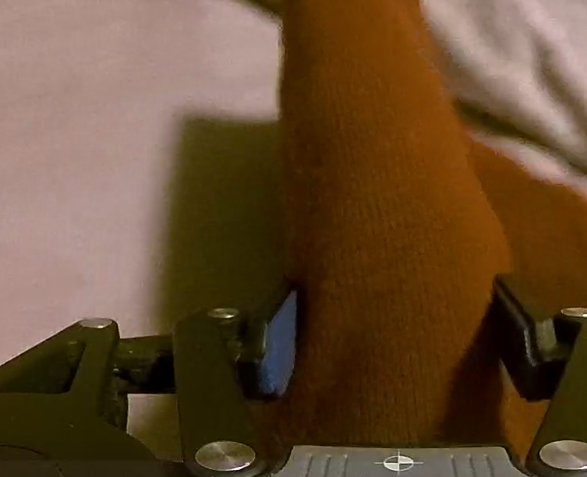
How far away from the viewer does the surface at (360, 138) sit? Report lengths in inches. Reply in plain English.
About 6.0 inches from the camera.
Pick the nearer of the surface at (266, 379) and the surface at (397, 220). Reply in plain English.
It looks like the surface at (266, 379) is nearer.
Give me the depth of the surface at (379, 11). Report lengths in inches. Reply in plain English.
That's 6.9 inches.
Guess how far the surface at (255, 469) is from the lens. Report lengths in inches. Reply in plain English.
Roughly 2.6 inches.
